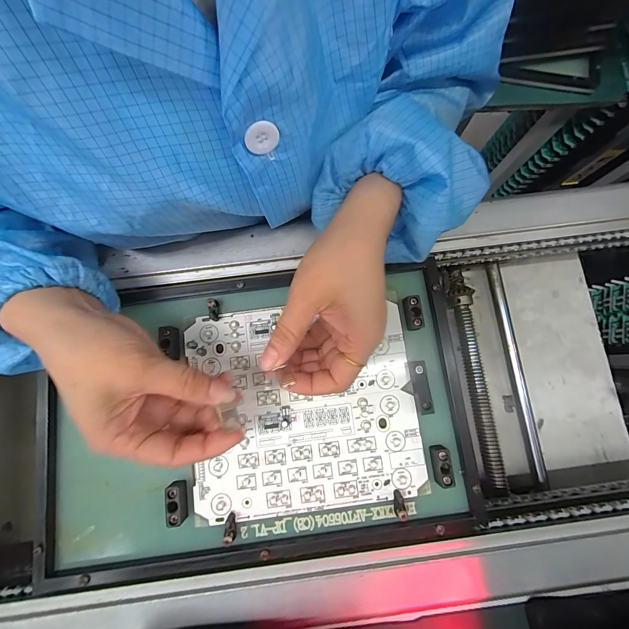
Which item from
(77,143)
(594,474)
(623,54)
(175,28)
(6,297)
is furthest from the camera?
(623,54)

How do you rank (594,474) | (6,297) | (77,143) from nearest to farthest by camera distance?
1. (77,143)
2. (6,297)
3. (594,474)

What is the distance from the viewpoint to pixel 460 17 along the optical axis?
0.237 meters

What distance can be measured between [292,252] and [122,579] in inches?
11.88

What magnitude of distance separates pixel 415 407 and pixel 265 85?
257 mm

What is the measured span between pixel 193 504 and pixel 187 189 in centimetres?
24.8

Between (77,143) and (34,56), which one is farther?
(77,143)

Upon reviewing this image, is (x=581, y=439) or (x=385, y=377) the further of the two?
(x=581, y=439)

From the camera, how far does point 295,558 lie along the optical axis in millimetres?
251

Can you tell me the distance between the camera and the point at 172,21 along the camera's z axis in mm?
129

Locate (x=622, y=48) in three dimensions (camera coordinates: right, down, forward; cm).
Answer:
(49.3, -42.6, 50.0)

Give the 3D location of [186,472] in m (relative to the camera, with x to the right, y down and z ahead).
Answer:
(-0.109, 0.136, 0.270)

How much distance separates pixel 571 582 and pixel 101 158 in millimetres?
436

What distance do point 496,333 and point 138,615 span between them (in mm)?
446

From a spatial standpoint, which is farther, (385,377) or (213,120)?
(385,377)

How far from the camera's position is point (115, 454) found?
0.597 ft

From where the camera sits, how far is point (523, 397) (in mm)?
353

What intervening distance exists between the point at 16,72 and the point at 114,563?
12.91 inches

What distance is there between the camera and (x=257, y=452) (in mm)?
271

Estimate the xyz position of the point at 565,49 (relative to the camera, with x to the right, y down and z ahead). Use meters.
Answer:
(0.395, -0.417, 0.492)

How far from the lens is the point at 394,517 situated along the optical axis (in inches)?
10.35

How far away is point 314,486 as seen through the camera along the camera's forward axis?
0.267 meters

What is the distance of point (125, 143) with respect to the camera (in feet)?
0.539
